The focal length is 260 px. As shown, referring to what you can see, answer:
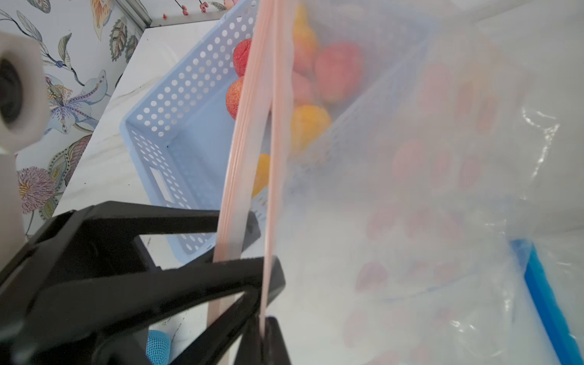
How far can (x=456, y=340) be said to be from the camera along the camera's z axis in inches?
9.67

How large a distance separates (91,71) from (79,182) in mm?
255

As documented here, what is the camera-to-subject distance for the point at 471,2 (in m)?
0.364

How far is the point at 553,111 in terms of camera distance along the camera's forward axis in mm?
292

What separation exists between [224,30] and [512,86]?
0.355m

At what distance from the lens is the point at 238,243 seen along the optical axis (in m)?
0.110

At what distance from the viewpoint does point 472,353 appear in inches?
9.46

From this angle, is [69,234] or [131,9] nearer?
[69,234]

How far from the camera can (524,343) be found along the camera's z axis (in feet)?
0.773

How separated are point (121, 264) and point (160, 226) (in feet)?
0.083

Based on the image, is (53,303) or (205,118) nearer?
(53,303)

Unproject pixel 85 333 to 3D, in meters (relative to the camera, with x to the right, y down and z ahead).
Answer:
(-0.052, 0.036, 0.058)

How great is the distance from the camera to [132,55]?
0.564 metres

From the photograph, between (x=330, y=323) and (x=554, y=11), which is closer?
(x=330, y=323)

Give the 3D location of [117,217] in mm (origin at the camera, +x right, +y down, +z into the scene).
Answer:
(-77, 14, 105)

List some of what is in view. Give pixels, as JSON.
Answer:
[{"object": "clear zip-top plastic bag", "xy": [419, 166]}]

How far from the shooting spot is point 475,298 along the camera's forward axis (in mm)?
253

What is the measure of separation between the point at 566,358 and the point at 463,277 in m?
0.077
